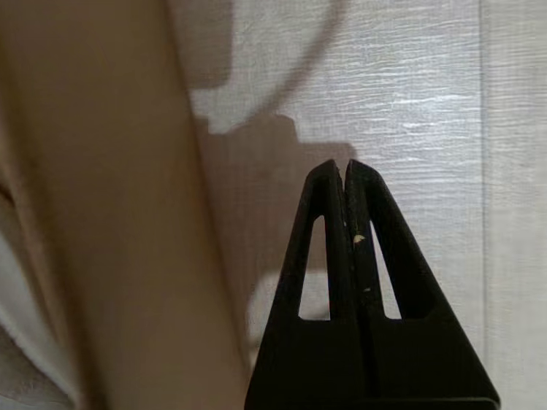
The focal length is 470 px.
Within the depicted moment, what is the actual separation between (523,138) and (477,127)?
21mm

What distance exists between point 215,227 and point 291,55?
8.1 centimetres

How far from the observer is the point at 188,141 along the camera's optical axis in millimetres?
191

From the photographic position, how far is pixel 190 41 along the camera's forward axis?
19.0cm

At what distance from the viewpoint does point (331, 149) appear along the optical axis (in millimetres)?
199

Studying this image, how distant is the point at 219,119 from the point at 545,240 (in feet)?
0.509

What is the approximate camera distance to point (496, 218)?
20.4cm

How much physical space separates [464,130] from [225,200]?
10.7 cm

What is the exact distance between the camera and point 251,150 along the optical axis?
202 millimetres

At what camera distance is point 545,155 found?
0.195 metres

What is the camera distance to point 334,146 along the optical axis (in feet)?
0.654

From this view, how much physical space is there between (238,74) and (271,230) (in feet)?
0.227

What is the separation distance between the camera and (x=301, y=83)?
0.631 feet

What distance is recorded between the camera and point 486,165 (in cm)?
19.8

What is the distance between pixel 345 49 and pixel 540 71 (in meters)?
0.081

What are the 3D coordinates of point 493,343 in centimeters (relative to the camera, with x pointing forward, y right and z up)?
(22.2, 10.6, -6.7)

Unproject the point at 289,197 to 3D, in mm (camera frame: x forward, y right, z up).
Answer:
(207, 7, 3)

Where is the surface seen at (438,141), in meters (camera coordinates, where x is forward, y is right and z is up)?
(0.196, 0.071, 0.027)
